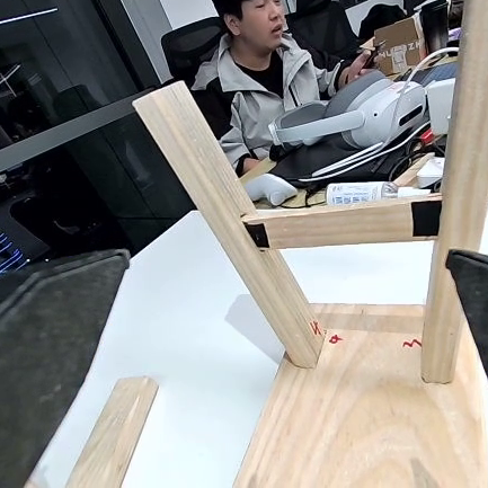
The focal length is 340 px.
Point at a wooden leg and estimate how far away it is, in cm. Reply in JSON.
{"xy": [169, 113], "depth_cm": 20.8}
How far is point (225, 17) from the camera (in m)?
0.94
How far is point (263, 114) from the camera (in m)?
1.10
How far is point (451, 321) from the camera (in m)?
0.19
